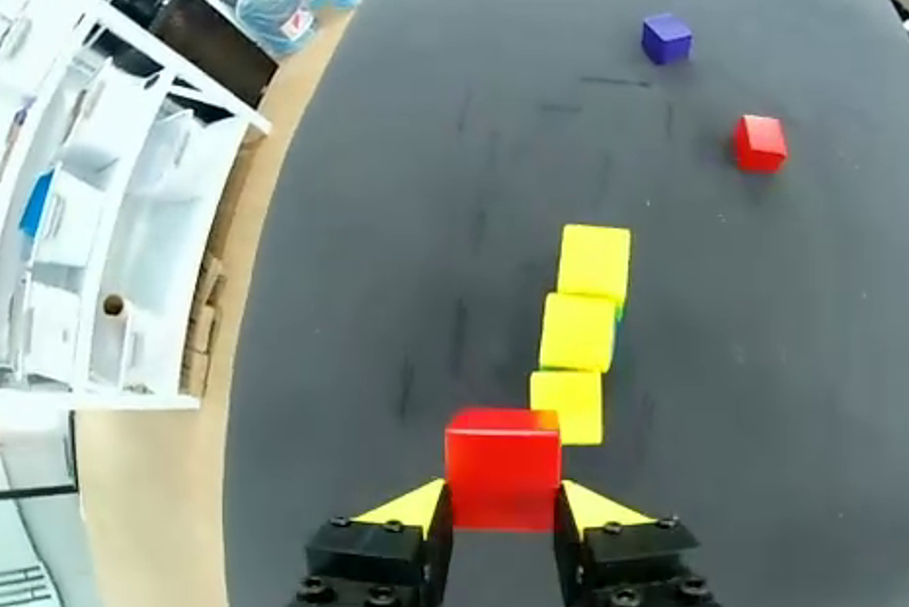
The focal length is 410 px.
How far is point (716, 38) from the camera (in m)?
0.260
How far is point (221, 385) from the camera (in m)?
1.212
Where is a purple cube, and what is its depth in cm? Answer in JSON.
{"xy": [668, 38], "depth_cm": 23.7}
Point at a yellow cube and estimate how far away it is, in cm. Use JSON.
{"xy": [568, 395], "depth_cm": 16.9}
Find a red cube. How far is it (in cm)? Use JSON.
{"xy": [504, 453], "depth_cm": 10.6}
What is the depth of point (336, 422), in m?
0.291
